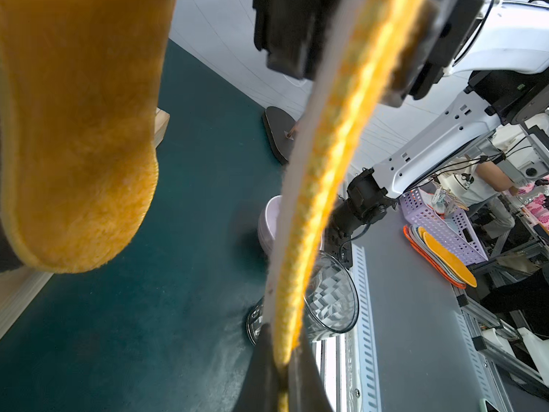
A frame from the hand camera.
<question>Pick the farther one: point (x=84, y=373) or point (x=199, y=333).</question>
<answer>point (x=199, y=333)</answer>
<question>Pick the farther one: point (x=397, y=310) or point (x=159, y=230).</question>
<answer>point (x=397, y=310)</answer>
<question>Pick the farther one: point (x=11, y=320) or point (x=248, y=164).</question>
<answer>point (x=248, y=164)</answer>
<question>distance camera point (x=398, y=290)
(Unit: centimeters)</question>
<answer>56.0</answer>
<question>Can you estimate how far point (x=11, y=320) is from point (x=84, y=373), in centimeters?</question>
<answer>7.3</answer>
<question>I'd like to know the distance between point (x=199, y=333) and point (x=398, y=290). (Unit: centimeters)</question>
<answer>45.9</answer>
